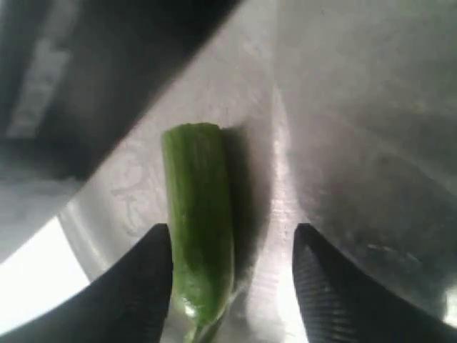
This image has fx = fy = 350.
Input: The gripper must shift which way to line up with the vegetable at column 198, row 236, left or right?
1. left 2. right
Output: 1. left
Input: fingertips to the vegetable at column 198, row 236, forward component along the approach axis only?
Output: 0.009 meters
